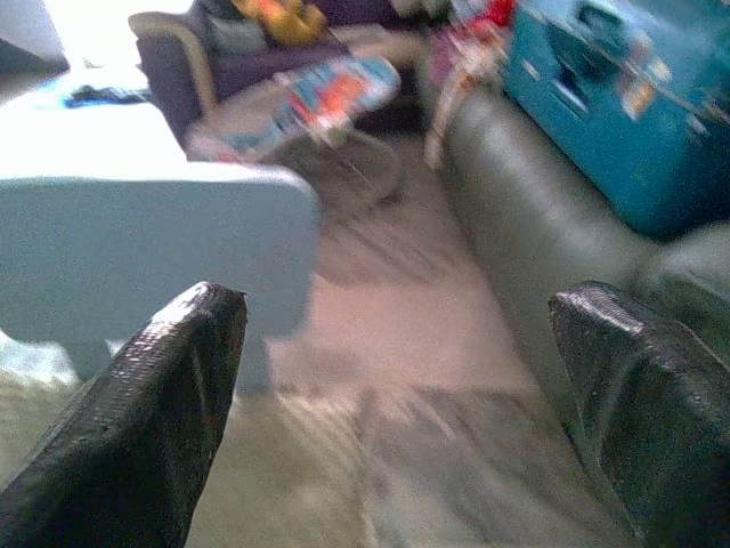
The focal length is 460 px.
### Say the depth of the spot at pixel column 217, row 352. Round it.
8 centimeters

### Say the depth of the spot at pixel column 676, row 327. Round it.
7 centimeters

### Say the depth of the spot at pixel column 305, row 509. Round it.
43 centimeters

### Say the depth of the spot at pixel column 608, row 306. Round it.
9 centimeters

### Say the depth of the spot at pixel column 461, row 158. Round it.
111 centimeters

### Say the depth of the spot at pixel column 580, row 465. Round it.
88 centimeters

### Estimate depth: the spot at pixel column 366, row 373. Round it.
103 centimeters

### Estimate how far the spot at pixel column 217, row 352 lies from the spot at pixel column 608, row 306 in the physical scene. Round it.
7 centimeters

